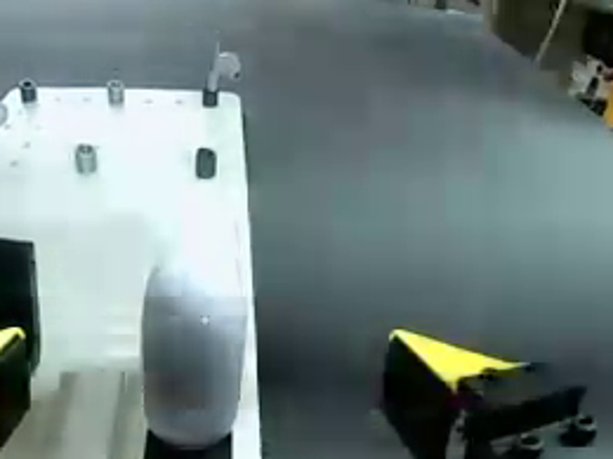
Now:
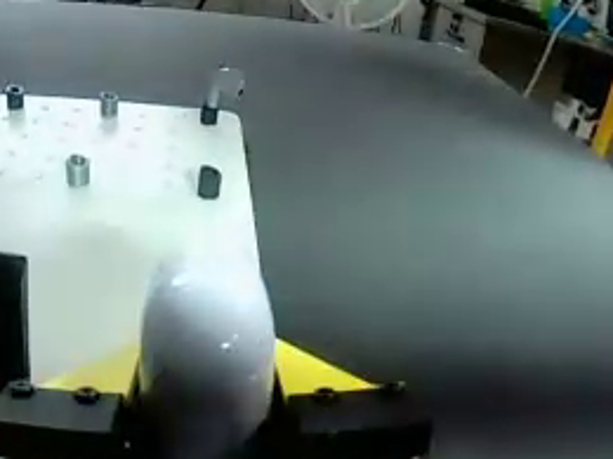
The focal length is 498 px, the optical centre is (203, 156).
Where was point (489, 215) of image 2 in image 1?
[482, 186]
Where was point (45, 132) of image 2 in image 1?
[57, 123]
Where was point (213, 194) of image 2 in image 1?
[209, 174]
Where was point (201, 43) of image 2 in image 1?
[206, 25]
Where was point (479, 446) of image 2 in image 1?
hidden
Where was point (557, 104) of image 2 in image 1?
[576, 64]
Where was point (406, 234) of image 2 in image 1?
[396, 207]
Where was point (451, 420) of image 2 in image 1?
hidden
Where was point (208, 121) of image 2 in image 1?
[209, 103]
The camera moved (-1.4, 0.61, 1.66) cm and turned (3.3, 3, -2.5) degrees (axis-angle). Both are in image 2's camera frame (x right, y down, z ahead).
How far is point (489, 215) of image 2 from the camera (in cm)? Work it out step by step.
Same point in image 1: (482, 186)
Lens distortion: too large to triangulate
Estimated depth ≈ 24.2 cm
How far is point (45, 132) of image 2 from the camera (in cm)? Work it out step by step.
Same point in image 1: (57, 123)
Lens distortion: small
Without the rotation = (57, 123) rotated by (-3.3, -3, 2.5) degrees = (30, 144)
Parallax in x = 30 - 45 = -15 px
Pixels from centre = 30 - 203 = -173 px
Depth = (focal length · move right - pixels from centre · move ahead) / parallax = (498 · (-1.4) - (-173) · 1.66) / (-15) = (-697.2 - (-287.18)) / (-15) = -410.02 / (-15) = 27.3 cm
